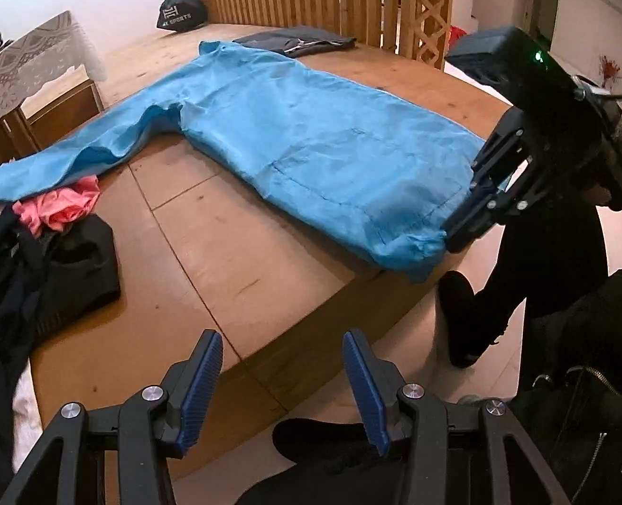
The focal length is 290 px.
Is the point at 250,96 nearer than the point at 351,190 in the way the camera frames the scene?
No

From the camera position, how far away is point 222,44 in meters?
0.522

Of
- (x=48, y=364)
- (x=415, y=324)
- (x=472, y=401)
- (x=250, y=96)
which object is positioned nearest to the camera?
(x=48, y=364)

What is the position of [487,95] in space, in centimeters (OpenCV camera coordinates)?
(41.5, -36.0, 50.9)

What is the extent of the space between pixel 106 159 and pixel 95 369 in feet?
0.910

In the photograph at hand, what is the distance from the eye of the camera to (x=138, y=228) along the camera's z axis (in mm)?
269

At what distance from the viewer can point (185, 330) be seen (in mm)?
210

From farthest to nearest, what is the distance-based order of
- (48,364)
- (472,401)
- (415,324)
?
(415,324)
(472,401)
(48,364)

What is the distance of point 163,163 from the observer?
1.081ft

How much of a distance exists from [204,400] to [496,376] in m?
0.827

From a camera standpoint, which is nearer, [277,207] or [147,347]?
[147,347]

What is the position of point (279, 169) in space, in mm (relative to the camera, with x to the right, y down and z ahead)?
(-32, -86, 291)

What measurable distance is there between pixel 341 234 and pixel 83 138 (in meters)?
0.474

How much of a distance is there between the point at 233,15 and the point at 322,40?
28.27 inches

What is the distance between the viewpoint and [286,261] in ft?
0.812

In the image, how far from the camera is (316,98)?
395 mm

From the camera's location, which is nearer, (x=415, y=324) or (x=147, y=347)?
(x=147, y=347)

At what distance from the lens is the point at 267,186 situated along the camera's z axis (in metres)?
0.279

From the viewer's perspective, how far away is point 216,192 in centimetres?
29.4

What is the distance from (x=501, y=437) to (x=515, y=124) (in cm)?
24.3

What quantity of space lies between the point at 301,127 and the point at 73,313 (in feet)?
1.080

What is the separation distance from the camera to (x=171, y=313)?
21.7cm

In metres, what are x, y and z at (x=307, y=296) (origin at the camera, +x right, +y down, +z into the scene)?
(-0.002, 0.035, 0.231)
